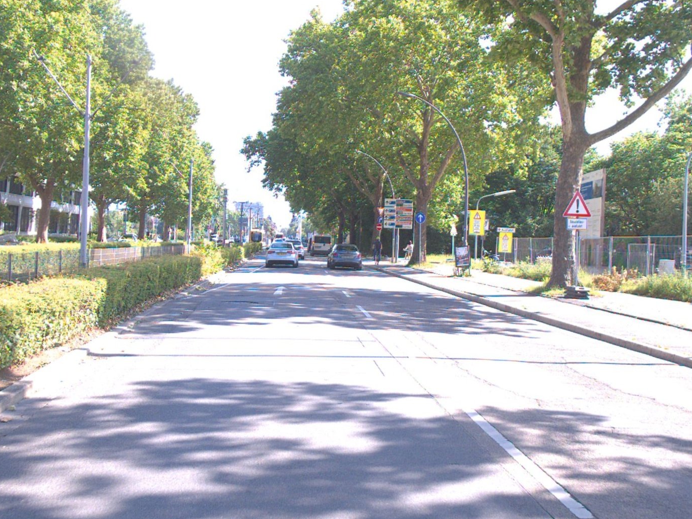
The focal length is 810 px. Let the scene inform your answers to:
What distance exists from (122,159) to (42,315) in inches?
2812

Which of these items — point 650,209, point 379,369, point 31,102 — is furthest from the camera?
point 650,209

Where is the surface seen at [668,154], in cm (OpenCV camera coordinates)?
(2060, -641, 5319)

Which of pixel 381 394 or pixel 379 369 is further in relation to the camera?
pixel 379 369

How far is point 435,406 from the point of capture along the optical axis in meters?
7.59

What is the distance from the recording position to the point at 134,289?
1526cm

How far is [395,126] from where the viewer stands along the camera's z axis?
50.9 metres

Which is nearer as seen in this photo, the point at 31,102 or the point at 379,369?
the point at 379,369

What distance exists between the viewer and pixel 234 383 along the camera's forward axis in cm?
832

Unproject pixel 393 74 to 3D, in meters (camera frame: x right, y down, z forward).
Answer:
(2.73, -10.14, 46.97)

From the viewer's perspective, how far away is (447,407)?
755 cm

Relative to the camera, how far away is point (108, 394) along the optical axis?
7.56m

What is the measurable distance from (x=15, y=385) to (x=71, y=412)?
98 cm

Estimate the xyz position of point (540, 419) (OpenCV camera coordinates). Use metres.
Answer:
(1.69, 1.33, 7.22)

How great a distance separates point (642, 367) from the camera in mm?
11202

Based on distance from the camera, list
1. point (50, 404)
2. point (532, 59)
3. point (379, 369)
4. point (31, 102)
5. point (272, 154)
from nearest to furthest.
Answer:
point (50, 404) < point (379, 369) < point (532, 59) < point (31, 102) < point (272, 154)

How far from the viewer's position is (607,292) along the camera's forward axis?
81.7ft

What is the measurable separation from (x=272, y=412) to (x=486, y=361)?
4435mm

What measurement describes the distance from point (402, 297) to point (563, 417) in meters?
15.4

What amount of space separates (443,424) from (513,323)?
10.4 meters

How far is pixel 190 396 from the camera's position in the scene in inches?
303

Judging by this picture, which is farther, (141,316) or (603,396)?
(141,316)

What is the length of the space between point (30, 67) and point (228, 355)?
1592 inches
